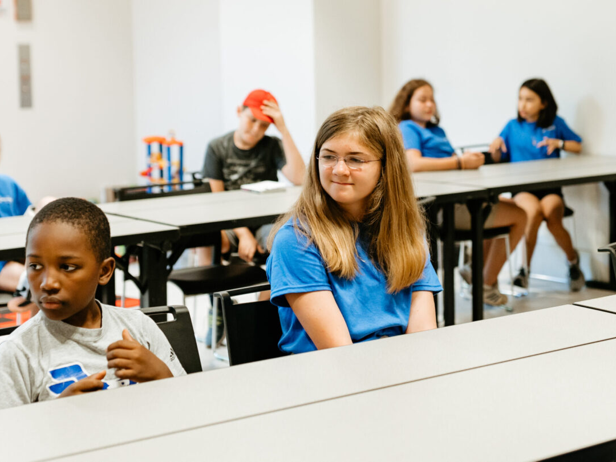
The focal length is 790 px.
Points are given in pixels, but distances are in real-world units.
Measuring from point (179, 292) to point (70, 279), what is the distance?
3.57 m

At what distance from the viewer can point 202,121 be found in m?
6.44

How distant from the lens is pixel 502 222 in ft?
14.1

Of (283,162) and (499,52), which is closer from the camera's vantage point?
(283,162)

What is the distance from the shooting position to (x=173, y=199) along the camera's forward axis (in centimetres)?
355

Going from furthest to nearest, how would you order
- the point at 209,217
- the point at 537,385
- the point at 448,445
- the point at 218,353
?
the point at 218,353 > the point at 209,217 > the point at 537,385 > the point at 448,445

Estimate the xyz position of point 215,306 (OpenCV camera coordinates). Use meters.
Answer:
(-0.35, 0.29, 3.00)

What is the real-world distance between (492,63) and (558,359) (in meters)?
4.30

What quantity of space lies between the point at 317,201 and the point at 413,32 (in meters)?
4.38

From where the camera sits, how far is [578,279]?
475 cm

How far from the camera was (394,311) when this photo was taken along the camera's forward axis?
1.77m

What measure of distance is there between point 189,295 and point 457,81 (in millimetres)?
3109

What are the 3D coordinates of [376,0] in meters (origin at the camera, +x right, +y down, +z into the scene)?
(0.53, -1.78, 6.05)

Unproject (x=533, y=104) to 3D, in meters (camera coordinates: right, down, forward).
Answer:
(1.37, -0.77, 4.75)

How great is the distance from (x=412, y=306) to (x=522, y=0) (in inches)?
153

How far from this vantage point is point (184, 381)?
129 cm

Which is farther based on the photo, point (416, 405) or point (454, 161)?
point (454, 161)

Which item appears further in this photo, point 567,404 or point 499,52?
point 499,52

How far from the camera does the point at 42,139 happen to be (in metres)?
6.01

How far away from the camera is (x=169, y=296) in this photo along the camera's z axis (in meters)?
4.88

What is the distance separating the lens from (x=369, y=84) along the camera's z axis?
20.0 feet

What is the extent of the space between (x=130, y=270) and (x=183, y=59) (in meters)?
1.82

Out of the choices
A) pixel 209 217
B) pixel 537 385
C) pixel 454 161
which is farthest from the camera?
pixel 454 161
